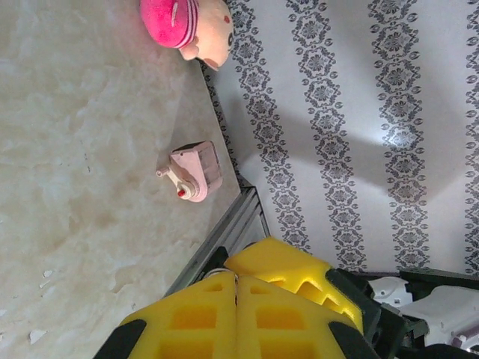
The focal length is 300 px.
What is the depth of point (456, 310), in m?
0.326
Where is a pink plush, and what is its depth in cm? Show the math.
Position in the image: (170, 20)
Edge pixels: (145, 24), (197, 24)
Apparent span = 197 − 145 = 52 px
Real span ≈ 7.8 cm
Depth = focal length × real span ÷ apparent span = 300 × 7.8 ÷ 52 = 45.0 cm
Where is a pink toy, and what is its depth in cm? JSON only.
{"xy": [193, 26], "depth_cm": 45.2}
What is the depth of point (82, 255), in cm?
32.9
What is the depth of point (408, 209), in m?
0.627
